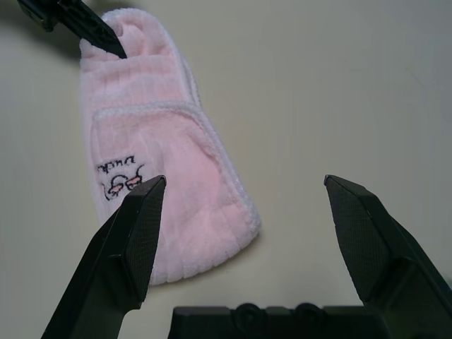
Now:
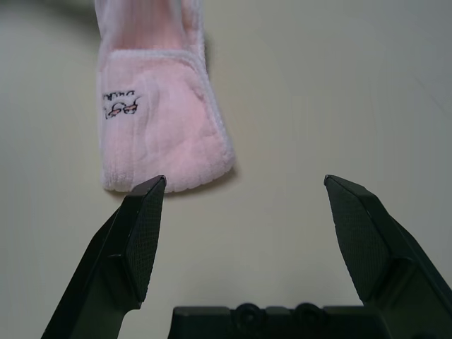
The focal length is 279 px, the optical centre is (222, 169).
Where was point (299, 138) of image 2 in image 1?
[297, 111]
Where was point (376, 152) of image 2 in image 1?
[371, 122]
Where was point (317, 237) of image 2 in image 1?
[319, 204]
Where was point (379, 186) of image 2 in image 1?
[375, 154]
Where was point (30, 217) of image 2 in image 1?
[33, 195]
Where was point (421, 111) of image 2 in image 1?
[412, 82]
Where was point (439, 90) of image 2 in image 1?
[428, 62]
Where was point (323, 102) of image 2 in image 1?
[318, 75]
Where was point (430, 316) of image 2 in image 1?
on the gripper
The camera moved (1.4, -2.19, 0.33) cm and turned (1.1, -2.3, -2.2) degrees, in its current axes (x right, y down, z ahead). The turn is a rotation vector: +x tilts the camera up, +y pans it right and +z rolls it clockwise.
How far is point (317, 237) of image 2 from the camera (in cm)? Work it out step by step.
Same point in image 1: (319, 204)
Lens distortion: small
Without the rotation = (319, 204) rotated by (-1.1, 2.3, 2.2) degrees = (330, 214)
Disparity in y = 214 - 237 = -23 px
Pixels from centre = 214 - 169 = 45 px
Depth = (focal length * move down - pixels from centre * move ahead) / disparity = (279 * (-2.19) - 45 * 0.33) / (-23) = (-611.01 - 14.85) / (-23) = -625.86 / (-23) = 27.2 cm
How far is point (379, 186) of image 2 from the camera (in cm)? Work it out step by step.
Same point in image 1: (375, 154)
Lens distortion: small
Without the rotation = (375, 154) rotated by (-1.1, 2.3, 2.2) degrees = (390, 165)
Disparity in y = 165 - 186 = -21 px
Pixels from centre = 165 - 169 = -4 px
Depth = (focal length * move down - pixels from centre * move ahead) / disparity = (279 * (-2.19) - (-4) * 0.33) / (-21) = (-611.01 - (-1.32)) / (-21) = -609.69 / (-21) = 29.0 cm
